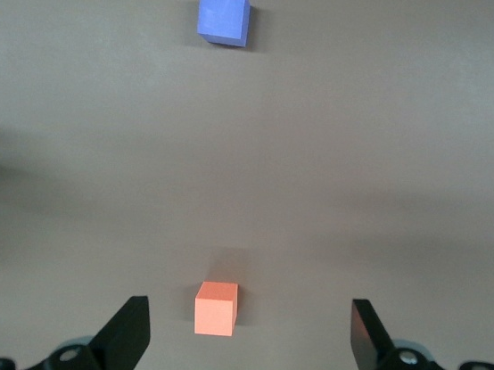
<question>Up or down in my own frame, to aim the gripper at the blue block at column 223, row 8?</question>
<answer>up</answer>
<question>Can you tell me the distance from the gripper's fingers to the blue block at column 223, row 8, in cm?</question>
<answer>41.1 centimeters</answer>
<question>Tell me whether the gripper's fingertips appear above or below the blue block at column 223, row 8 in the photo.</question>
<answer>below</answer>
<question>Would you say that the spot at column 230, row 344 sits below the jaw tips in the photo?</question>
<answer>yes</answer>
